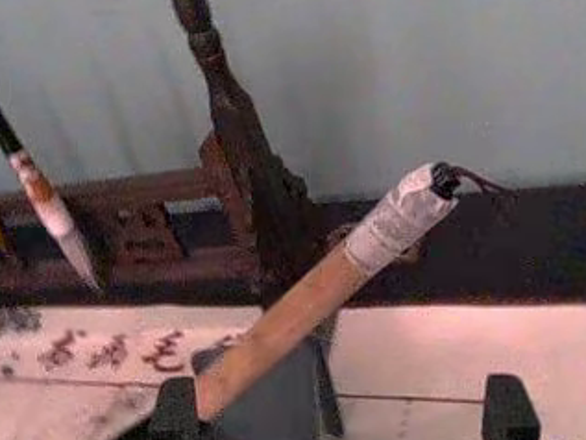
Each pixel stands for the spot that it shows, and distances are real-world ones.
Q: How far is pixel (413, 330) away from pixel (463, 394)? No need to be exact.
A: The distance is about 44 mm.
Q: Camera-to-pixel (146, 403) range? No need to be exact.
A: About 368 mm from the camera.
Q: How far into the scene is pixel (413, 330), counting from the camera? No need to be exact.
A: Estimated at 344 mm.
